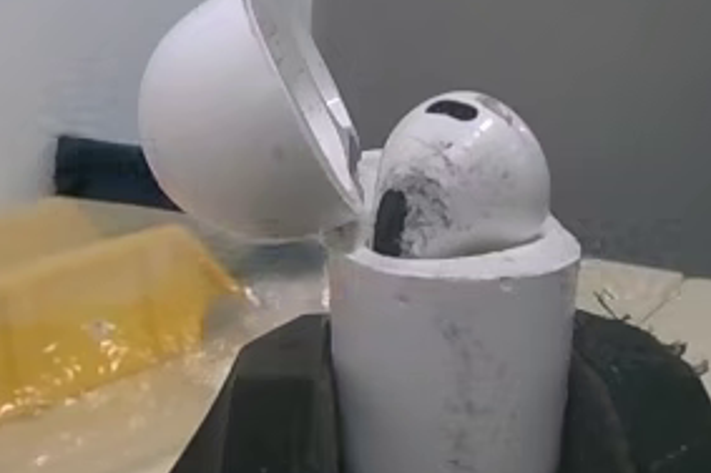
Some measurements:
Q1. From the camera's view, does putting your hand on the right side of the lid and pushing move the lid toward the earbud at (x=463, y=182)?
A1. No.

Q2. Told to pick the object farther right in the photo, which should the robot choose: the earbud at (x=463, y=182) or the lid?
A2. The earbud.

